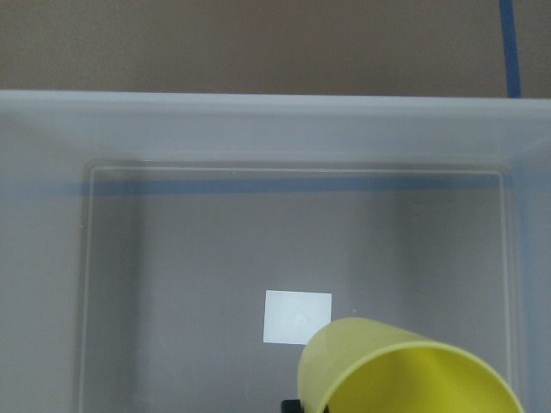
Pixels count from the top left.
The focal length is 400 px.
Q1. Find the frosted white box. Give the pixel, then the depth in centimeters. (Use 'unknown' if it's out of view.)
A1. (275, 128), 22.1 centimeters

